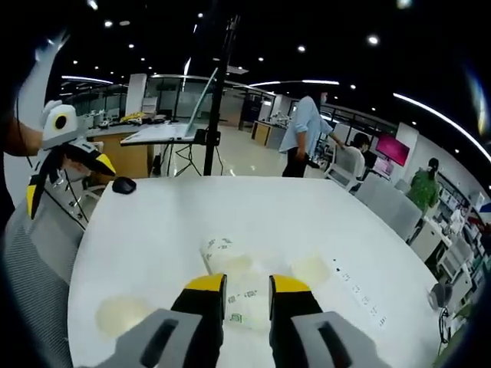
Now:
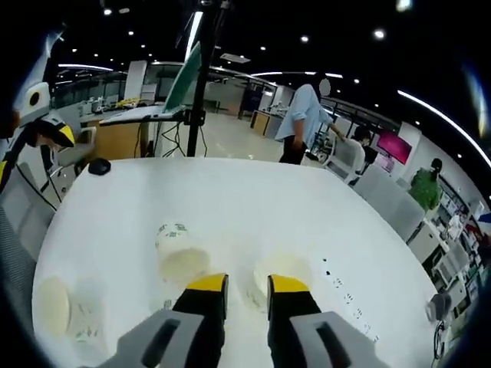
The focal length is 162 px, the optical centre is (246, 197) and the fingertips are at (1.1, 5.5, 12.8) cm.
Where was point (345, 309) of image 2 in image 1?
[354, 297]
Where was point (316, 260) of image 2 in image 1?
[328, 260]
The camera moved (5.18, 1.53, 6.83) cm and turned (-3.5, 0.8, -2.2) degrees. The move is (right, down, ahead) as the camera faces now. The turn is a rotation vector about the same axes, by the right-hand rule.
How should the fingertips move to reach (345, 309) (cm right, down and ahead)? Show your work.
In image 1: (354, 297)
Lens distortion: too large to triangulate
Depth ≈ 20.7 cm
Right of the camera ≈ 18.7 cm
Down from the camera ≈ 21.0 cm
Offset = (right, down, depth) - fingertips = (18.7, 21.0, 20.7) - (1.1, 5.5, 12.8) = (17.6, 15.5, 7.9) cm
Between the fingers? no
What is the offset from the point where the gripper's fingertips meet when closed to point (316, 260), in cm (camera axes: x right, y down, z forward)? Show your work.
In image 1: (328, 260)
Lens distortion: too large to triangulate
Depth ≈ 30.2 cm
Right of the camera ≈ 14.8 cm
Down from the camera ≈ 13.2 cm
Offset = (right, down, depth) - fingertips = (14.8, 13.2, 30.2) - (1.1, 5.5, 12.8) = (13.7, 7.7, 17.4) cm
Between the fingers? no
